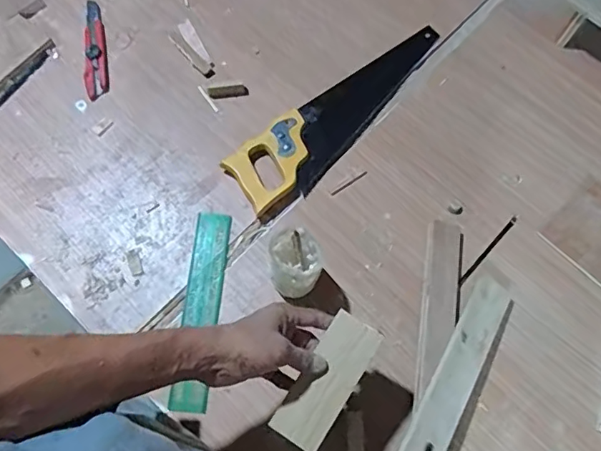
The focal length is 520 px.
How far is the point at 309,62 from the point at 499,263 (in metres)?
0.402

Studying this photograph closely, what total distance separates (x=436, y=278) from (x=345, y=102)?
292 mm

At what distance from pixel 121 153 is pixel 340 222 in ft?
1.060

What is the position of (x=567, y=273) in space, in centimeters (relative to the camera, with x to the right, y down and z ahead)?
(36.2, 6.6, 70.7)

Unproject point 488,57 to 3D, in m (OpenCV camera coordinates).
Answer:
(0.293, -0.261, 0.811)

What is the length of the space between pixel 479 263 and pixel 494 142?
0.616ft

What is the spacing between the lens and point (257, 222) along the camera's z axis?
71.6 cm

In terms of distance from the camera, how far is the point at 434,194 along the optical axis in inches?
28.98

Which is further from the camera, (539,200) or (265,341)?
(539,200)

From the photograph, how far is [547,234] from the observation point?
0.724 meters

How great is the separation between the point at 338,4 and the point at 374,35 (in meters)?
0.077

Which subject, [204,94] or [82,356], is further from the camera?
[204,94]

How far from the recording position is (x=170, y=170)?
73.4 cm

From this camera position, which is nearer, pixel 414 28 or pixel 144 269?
pixel 144 269

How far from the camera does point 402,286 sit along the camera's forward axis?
0.684 meters

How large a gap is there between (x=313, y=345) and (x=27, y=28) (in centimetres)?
65.1

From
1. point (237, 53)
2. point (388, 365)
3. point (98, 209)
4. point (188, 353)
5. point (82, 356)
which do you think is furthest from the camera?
point (237, 53)

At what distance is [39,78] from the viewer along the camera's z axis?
0.777 metres

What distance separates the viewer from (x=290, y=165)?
727 mm

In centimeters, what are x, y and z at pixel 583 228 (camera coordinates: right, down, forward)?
(39.1, 0.3, 71.9)

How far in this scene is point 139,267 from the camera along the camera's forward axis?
0.686 metres

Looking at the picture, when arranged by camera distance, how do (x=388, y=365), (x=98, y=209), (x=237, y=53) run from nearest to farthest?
(x=388, y=365) < (x=98, y=209) < (x=237, y=53)

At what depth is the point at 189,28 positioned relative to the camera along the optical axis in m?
0.804
